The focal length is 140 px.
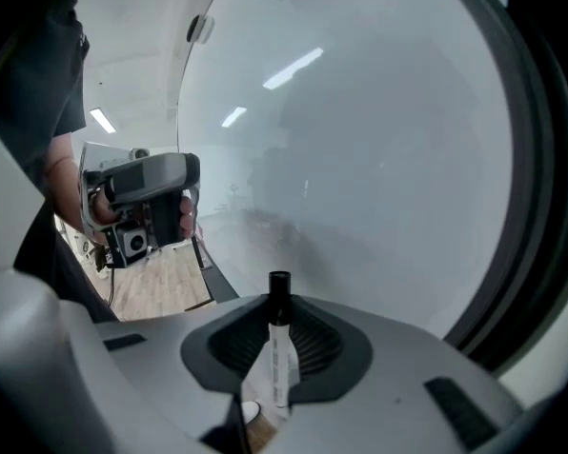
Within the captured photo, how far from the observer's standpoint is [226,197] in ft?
0.80

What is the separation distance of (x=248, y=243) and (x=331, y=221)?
14.5cm

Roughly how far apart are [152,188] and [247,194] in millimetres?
115

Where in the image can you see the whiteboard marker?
(278,358)

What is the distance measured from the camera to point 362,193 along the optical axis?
78mm

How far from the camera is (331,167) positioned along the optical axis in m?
0.09

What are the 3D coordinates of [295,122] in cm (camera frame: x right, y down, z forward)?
(1.0, -8.4, 10.0)

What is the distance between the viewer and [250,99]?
0.14 m

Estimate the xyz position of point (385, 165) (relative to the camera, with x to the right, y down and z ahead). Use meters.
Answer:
(0.054, -0.033, 0.065)

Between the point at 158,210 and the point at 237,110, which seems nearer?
the point at 158,210

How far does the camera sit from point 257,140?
0.467 feet

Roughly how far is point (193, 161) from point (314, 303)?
0.418 feet

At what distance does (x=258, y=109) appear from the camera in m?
0.13

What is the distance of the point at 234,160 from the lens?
192mm

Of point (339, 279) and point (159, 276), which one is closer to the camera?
point (339, 279)

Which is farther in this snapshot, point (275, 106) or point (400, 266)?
point (275, 106)

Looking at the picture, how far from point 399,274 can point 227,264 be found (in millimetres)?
330

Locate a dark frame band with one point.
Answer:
(534,220)

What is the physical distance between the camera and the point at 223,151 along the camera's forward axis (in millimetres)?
219
